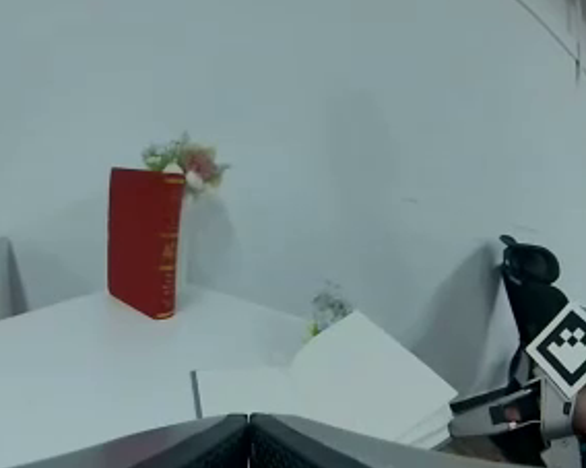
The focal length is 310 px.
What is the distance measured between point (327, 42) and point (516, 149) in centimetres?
106.2

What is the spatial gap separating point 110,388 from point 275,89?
838 millimetres

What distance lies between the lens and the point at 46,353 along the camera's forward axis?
355 mm

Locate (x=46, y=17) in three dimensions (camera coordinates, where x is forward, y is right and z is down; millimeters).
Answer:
(582, -627, -591)

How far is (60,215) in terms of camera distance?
698mm

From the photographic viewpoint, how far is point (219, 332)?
54.5cm

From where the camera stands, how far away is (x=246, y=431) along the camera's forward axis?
9.3 cm

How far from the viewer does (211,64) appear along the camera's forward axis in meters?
0.78

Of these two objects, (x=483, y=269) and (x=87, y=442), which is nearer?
(x=87, y=442)

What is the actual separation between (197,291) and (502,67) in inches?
61.36

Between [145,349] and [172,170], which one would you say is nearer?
[145,349]

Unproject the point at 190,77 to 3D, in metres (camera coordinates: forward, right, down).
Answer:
(0.768, -0.267, -0.429)

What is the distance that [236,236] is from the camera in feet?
2.96

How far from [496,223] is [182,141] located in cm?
139.5

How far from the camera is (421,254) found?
3.937ft

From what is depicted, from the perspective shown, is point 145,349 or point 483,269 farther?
point 483,269

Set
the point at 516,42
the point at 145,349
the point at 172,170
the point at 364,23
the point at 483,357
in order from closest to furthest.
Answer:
the point at 145,349 < the point at 172,170 < the point at 364,23 < the point at 516,42 < the point at 483,357

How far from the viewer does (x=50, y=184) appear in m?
0.67

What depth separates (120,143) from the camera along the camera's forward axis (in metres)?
0.73

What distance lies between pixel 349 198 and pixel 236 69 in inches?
20.83

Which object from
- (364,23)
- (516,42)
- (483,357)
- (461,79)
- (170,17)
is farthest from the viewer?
(483,357)

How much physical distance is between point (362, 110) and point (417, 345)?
1.01 metres

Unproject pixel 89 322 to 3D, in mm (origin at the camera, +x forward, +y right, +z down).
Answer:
(475, -363, 158)
